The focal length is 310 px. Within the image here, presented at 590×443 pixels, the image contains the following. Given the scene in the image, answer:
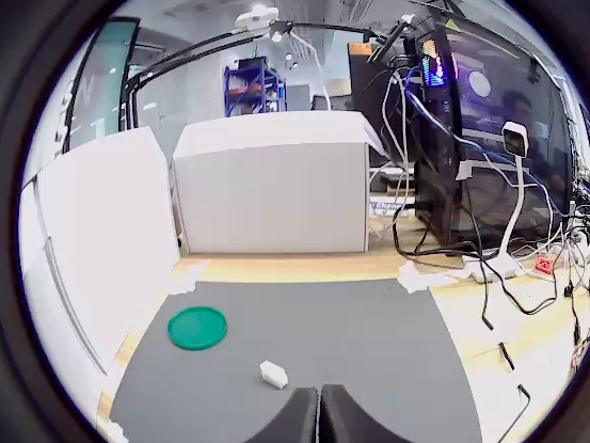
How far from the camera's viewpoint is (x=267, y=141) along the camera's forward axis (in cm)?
48.1

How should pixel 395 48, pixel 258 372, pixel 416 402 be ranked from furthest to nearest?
1. pixel 395 48
2. pixel 258 372
3. pixel 416 402

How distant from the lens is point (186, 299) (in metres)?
0.412

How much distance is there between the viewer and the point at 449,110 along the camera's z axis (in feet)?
1.285

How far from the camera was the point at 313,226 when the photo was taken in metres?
0.517

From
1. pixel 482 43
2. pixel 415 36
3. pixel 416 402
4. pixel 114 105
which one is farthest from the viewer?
pixel 114 105

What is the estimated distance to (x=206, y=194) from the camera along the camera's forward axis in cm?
51.5

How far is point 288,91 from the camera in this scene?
453.1 centimetres

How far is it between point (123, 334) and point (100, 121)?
2.655 metres

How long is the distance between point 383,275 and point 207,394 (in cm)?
31.7

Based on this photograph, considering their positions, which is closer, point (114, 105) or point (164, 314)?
point (164, 314)

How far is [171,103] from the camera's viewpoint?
356.0 cm

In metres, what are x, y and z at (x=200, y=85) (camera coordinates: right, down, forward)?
(-1.425, -1.978, 3.681)

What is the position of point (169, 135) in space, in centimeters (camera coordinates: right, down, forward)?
(-179.4, -121.8, 365.9)

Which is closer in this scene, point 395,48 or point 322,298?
point 322,298

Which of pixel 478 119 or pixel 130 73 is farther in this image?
pixel 130 73

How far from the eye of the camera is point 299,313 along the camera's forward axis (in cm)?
37.5

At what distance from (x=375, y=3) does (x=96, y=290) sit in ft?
12.955

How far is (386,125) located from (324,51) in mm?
4503

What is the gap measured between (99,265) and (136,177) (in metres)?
0.163

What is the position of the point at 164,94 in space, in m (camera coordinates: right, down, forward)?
(-1.885, -1.800, 3.378)

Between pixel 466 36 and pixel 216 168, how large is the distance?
0.531 metres

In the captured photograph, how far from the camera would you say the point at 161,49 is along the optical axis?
9.074ft
